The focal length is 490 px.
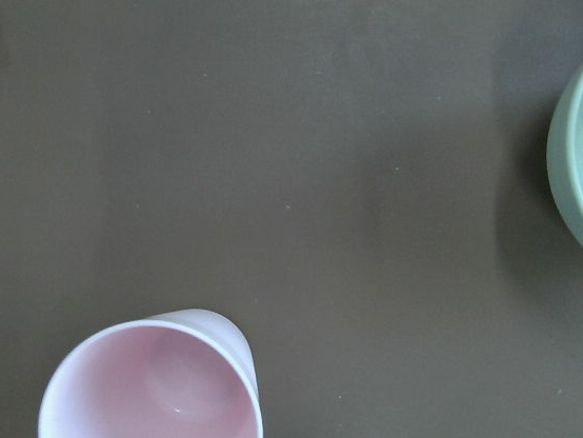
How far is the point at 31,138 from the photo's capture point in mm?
251

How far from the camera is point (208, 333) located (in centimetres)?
19.7

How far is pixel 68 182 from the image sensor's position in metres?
0.251

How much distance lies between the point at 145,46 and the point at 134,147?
0.053m

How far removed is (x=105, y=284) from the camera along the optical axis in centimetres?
25.0

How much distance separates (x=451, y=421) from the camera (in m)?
0.249

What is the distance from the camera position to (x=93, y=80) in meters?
0.252

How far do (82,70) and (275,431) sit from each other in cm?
21.1

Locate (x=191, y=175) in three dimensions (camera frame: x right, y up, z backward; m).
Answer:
(-0.052, 0.023, -0.251)

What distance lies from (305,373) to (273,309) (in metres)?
0.036

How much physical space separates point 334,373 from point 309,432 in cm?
3.2

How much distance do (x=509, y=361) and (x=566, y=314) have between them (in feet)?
0.123

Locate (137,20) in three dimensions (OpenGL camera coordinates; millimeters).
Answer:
(-81, 104, -252)

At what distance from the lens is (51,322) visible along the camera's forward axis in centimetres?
25.0

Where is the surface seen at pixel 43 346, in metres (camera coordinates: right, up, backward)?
(-0.128, -0.066, -0.250)

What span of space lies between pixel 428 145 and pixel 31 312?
8.75 inches

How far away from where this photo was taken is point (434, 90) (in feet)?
0.822

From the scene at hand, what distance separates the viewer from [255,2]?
252 mm
